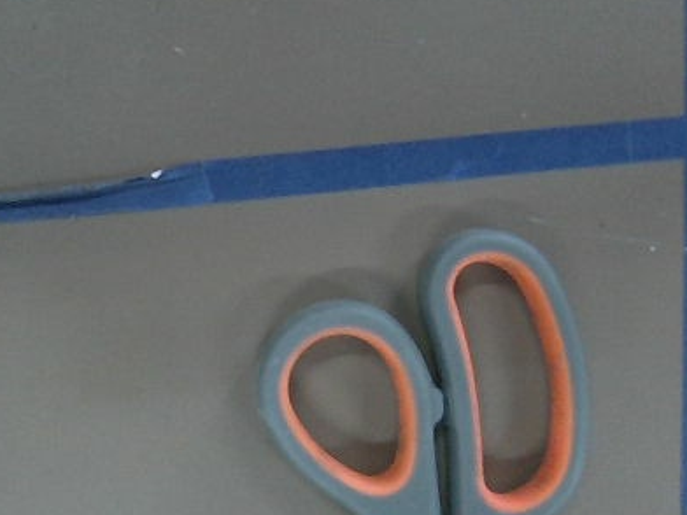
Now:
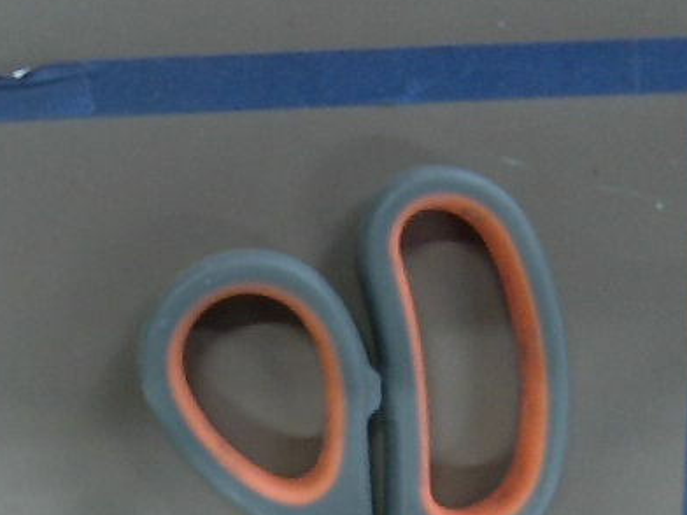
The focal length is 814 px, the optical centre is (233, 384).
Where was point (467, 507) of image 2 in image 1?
[512, 490]
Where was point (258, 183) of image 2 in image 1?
[341, 247]
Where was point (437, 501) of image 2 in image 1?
[489, 488]
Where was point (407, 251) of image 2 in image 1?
[459, 295]
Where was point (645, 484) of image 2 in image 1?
[651, 466]
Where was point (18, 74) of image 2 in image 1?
[155, 174]
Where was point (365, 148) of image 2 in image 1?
[423, 216]
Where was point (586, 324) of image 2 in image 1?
[599, 343]
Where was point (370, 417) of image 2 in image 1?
[435, 425]
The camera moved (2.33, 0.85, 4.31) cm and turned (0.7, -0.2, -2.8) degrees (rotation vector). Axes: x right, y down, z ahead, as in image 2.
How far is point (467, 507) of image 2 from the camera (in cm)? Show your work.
In image 1: (512, 490)
Lens distortion: small
With the camera's turn undone = (512, 490) rotated by (-0.7, 0.2, 2.8) degrees = (510, 514)
Disparity in x = 510 - 467 = 43 px
Pixels from centre = 510 - 233 = 277 px
Depth = (focal length · move right - pixels from centre · move ahead) / disparity = (814 · 2.33 - 277 · 4.31) / 43 = (1896.62 - 1193.87) / 43 = 702.75 / 43 = 16.3 cm
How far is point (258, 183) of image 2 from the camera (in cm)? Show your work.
In image 1: (341, 247)
Lens distortion: small
With the camera's turn undone = (341, 247) rotated by (-0.7, 0.2, 2.8) degrees = (350, 263)
Disparity in x = 350 - 258 = 92 px
Pixels from centre = 350 - 233 = 117 px
Depth = (focal length · move right - pixels from centre · move ahead) / disparity = (814 · 2.33 - 117 · 4.31) / 92 = (1896.62 - 504.27) / 92 = 1392.35 / 92 = 15.1 cm
